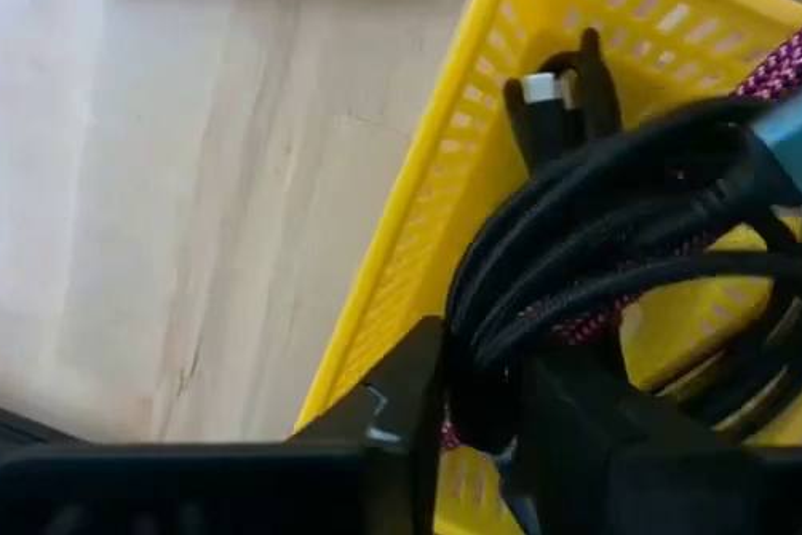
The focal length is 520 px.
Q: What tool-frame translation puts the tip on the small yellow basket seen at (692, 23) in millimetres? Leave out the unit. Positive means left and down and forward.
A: (-50, -65, 36)
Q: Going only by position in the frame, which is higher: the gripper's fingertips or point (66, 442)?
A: the gripper's fingertips
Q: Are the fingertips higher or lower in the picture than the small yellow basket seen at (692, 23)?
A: lower
